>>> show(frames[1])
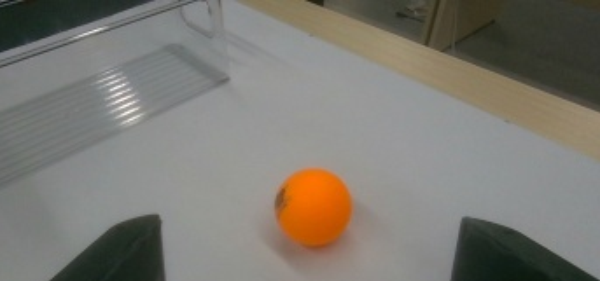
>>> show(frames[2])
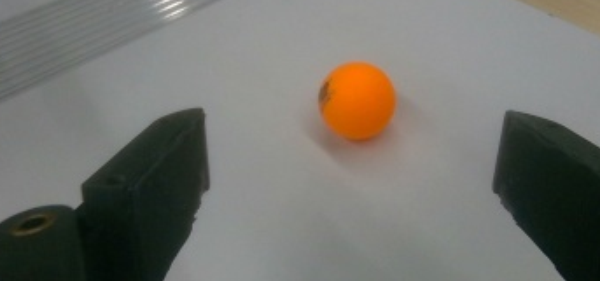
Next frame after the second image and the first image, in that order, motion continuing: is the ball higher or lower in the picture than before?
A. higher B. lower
B
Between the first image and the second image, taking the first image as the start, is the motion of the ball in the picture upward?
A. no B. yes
B
